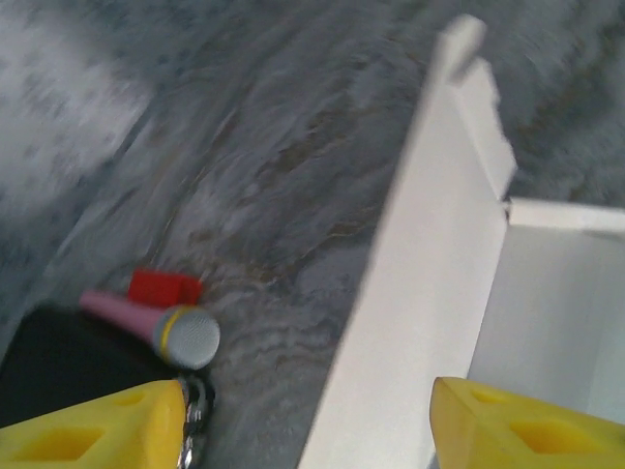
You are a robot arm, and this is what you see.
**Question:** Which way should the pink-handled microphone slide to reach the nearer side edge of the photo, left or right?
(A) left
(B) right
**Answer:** A

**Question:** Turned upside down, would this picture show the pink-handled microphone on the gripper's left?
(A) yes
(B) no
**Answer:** B

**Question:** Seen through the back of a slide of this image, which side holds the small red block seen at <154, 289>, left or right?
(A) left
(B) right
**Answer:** B

